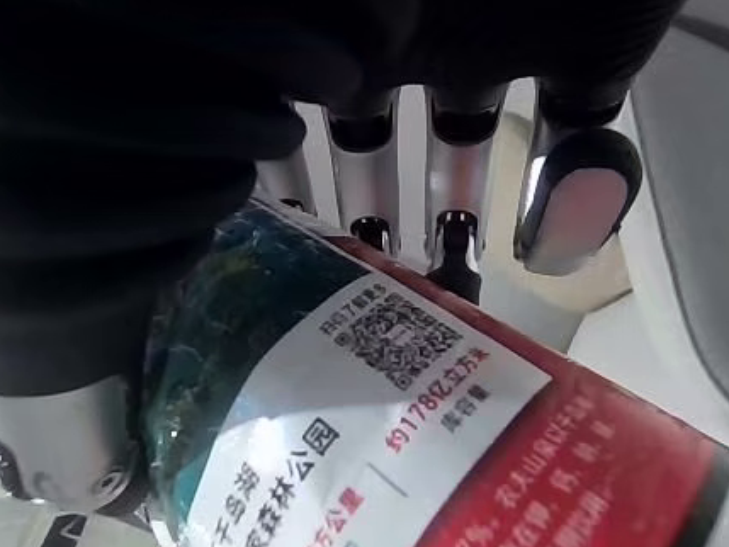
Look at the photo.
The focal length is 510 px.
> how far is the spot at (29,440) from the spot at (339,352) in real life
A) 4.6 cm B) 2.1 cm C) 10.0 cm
A)
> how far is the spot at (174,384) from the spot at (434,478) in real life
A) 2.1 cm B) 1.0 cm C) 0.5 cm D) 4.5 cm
D)
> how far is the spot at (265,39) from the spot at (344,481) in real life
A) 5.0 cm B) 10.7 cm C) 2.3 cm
A)
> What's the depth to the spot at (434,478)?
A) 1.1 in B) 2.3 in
B)
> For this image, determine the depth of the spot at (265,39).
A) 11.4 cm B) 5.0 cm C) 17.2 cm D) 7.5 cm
B)
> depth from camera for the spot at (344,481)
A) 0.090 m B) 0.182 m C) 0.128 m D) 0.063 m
D)
